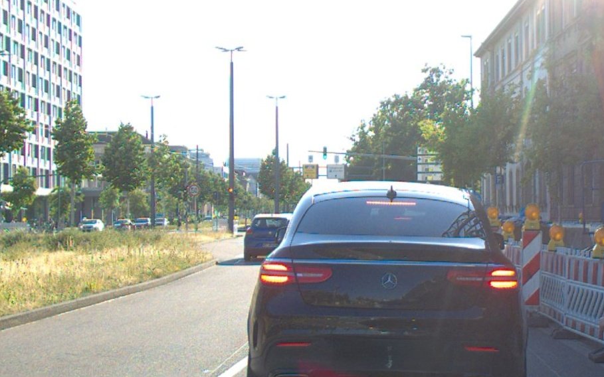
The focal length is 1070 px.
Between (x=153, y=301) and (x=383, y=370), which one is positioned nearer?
(x=383, y=370)

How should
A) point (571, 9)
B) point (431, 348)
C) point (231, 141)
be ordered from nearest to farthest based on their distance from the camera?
1. point (431, 348)
2. point (571, 9)
3. point (231, 141)

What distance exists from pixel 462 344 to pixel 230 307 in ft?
34.9

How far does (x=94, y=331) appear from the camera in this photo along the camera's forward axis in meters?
13.6

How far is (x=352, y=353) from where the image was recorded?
668 centimetres

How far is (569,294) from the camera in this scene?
13400mm

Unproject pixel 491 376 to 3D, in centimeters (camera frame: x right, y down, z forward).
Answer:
(124, 118, 694)

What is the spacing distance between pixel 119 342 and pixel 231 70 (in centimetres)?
6278

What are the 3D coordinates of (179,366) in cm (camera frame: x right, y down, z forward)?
(-117, 164, 1056)

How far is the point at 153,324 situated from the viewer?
570 inches

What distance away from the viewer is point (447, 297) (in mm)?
6906

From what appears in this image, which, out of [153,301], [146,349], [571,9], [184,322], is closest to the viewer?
[146,349]

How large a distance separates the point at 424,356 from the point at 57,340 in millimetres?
6819

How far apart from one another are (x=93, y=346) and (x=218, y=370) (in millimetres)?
2208

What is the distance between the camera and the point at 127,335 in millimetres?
13268

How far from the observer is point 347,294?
698 centimetres

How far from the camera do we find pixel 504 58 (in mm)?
64664

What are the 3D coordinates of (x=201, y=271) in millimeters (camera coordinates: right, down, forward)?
(-2485, 1956, 26932)

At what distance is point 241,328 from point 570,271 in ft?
14.1

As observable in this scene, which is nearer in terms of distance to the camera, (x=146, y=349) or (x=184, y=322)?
(x=146, y=349)

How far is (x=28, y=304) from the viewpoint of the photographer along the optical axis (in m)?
15.7

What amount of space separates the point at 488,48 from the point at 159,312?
2221 inches

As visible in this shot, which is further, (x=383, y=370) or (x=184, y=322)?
(x=184, y=322)
